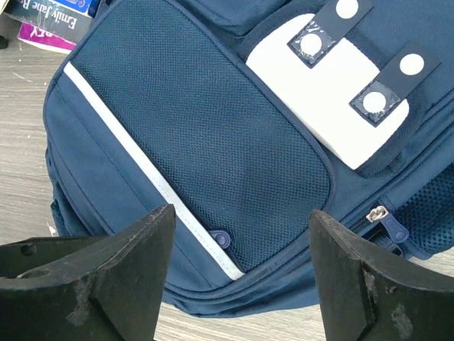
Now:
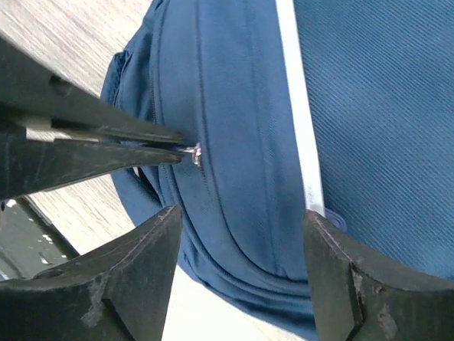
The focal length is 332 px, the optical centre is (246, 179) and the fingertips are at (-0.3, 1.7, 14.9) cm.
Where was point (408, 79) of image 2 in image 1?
[209, 110]
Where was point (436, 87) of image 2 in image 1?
[228, 105]
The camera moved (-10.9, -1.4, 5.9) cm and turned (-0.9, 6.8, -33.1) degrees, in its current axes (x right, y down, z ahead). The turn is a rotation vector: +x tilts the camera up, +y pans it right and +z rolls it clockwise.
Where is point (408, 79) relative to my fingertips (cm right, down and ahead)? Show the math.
Match in image 1: (209, 110)
Lens distortion: small
Corrected for the turn = (209, 110) rotated by (0.9, -6.8, 33.1) degrees = (217, 84)
Shift in x = 217 - 408 = -191 px
Pixels from centre = 217 - 246 = -29 px
Depth = (focal length * move right - pixels from centre * move ahead) / shift = (332 * (-10.9) - (-29) * 5.9) / (-191) = (-3618.8 - (-171.1)) / (-191) = -3447.7 / (-191) = 18.1 cm
Right of the camera = (x - centre x) * depth / focal length = (408 - 246) * 18.1 / 332 = 8.8 cm
Down from the camera = (y - centre y) * depth / focal length = (79 - 179) * 18.1 / 332 = -5.5 cm
Offset = (right, down, depth) - fingertips = (8.8, -5.5, 18.1) - (-0.3, 1.7, 14.9) = (9.1, -7.2, 3.2) cm
Would closing now pinch that exact spot? no
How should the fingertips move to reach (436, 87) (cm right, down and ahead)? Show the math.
Match in image 1: (228, 105)
Lens distortion: small
Corrected for the turn = (228, 105) rotated by (0.9, -6.8, 33.1) degrees = (236, 90)
Shift in x = 236 - 436 = -200 px
Pixels from centre = 236 - 246 = -10 px
Depth = (focal length * move right - pixels from centre * move ahead) / shift = (332 * (-10.9) - (-10) * 5.9) / (-200) = (-3618.8 - (-59)) / (-200) = -3559.8 / (-200) = 17.8 cm
Right of the camera = (x - centre x) * depth / focal length = (436 - 246) * 17.8 / 332 = 10.2 cm
Down from the camera = (y - centre y) * depth / focal length = (87 - 179) * 17.8 / 332 = -4.9 cm
Offset = (right, down, depth) - fingertips = (10.2, -4.9, 17.8) - (-0.3, 1.7, 14.9) = (10.5, -6.6, 2.9) cm
Would closing now pinch that exact spot? no
